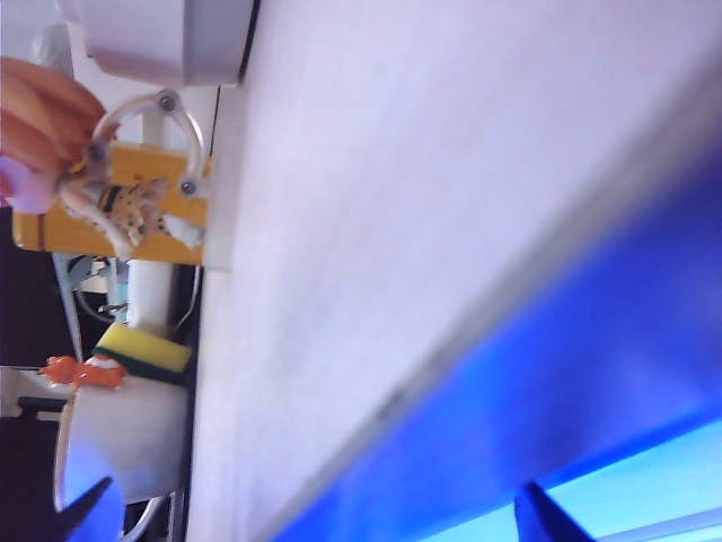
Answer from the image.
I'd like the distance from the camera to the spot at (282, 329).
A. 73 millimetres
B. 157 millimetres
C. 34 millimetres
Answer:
A
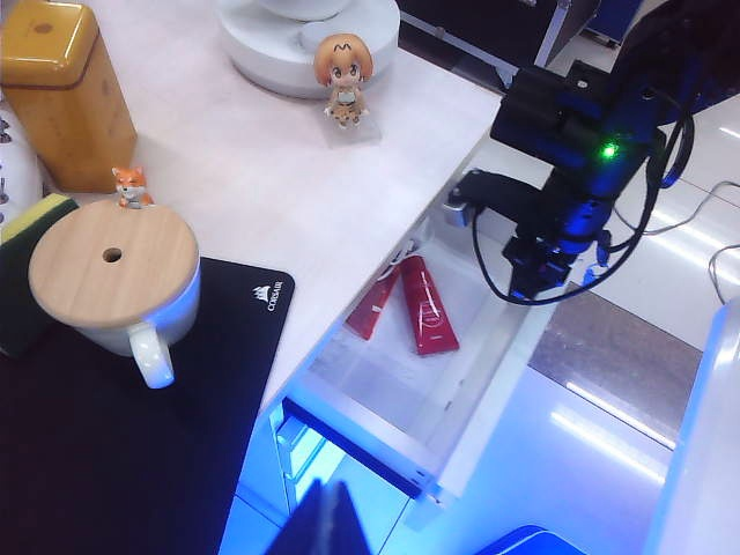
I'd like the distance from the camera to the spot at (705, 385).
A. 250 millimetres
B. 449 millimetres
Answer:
B
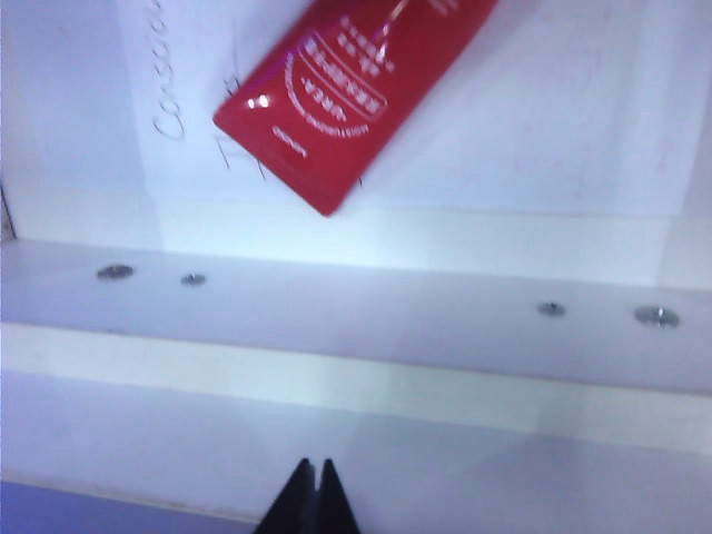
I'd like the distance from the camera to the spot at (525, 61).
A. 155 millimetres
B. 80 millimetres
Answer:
A
